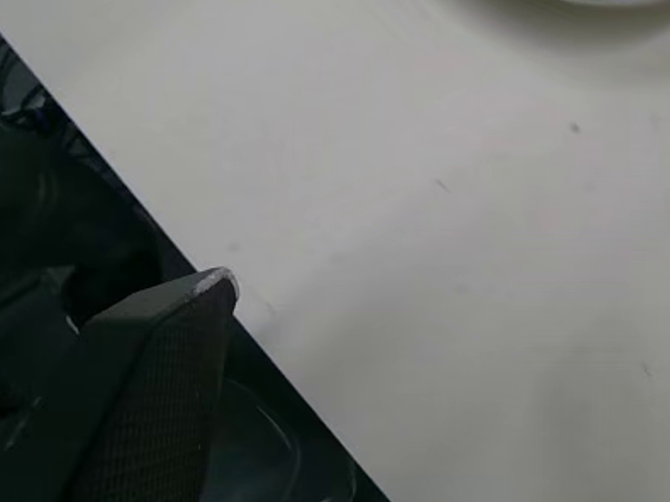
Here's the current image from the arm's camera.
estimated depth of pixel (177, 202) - 175 mm
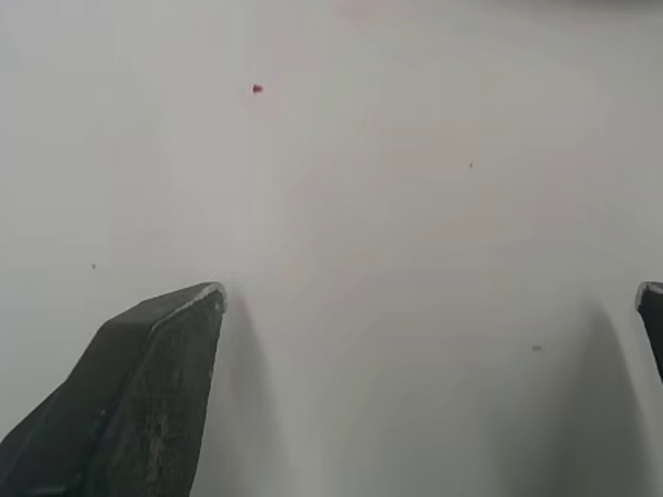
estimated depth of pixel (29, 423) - 65 mm
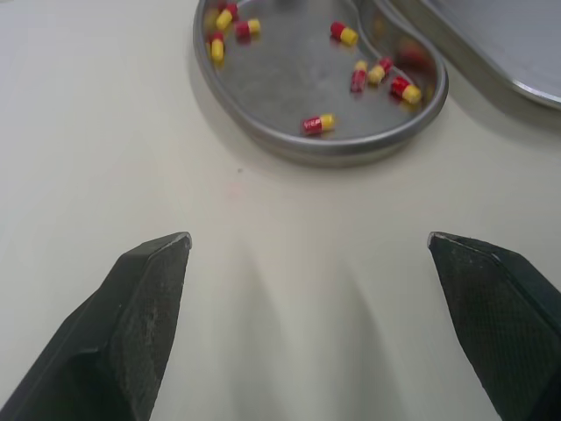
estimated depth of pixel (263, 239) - 152 mm
